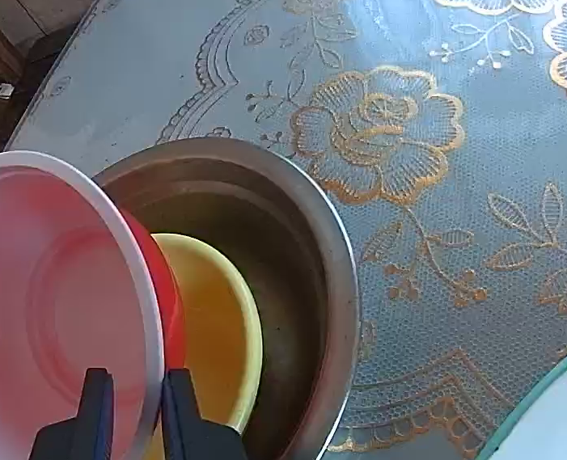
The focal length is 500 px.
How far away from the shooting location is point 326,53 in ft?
0.947

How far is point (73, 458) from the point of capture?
0.262ft

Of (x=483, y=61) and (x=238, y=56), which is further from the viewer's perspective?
(x=238, y=56)

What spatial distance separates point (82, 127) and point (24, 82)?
135.5 cm

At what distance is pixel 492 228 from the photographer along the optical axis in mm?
195

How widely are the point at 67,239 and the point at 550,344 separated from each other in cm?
18.6

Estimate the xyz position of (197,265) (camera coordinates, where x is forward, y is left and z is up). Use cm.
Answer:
(18.2, 3.2, -1.3)

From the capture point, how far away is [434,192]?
215 millimetres

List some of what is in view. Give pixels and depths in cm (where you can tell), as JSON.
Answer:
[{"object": "bench", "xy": [548, 26]}, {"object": "pink bowl", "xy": [47, 308], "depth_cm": 17.9}, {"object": "yellow bowl", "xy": [216, 317]}, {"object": "metal basin", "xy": [297, 251], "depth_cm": 18.1}]

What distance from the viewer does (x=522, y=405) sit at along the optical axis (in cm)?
14.4

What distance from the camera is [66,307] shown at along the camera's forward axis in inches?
7.01

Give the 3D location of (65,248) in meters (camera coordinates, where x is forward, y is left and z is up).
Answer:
(0.174, 0.081, -0.007)

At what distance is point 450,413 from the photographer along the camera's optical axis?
0.166m

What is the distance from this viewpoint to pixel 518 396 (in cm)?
15.9

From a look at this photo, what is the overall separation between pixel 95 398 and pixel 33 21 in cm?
177.9

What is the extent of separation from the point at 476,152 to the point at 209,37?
0.742ft

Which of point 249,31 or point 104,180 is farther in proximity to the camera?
point 249,31

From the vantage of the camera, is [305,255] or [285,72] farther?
[285,72]
